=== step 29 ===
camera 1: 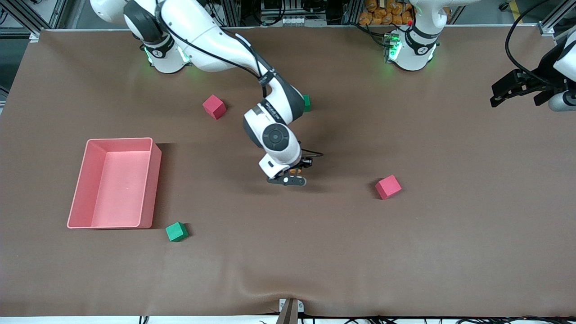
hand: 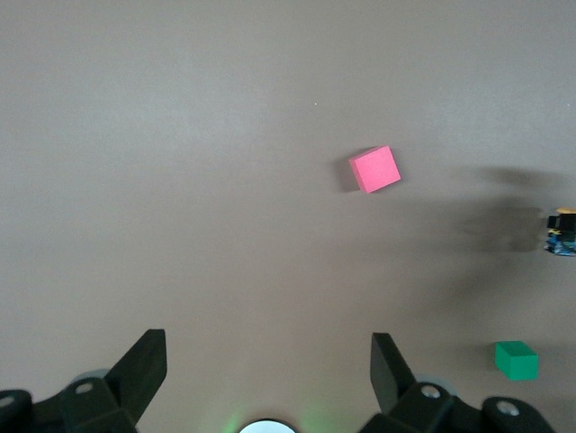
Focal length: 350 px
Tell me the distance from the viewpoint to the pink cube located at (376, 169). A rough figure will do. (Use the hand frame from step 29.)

566 mm

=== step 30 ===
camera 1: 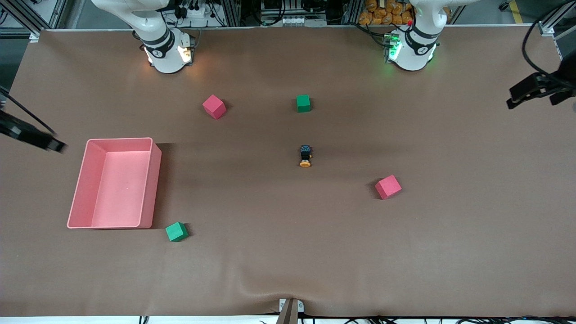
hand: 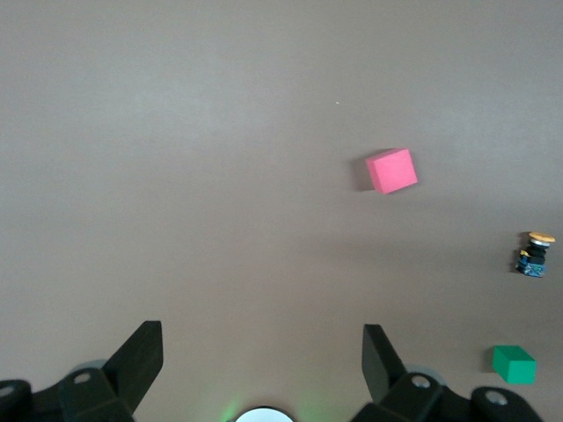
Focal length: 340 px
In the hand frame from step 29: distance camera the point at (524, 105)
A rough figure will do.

595 mm

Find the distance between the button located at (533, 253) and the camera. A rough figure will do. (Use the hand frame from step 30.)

614 mm

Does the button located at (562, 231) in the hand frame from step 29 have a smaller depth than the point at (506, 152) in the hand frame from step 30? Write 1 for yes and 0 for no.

1

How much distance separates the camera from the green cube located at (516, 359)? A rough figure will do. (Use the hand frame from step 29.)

635 mm

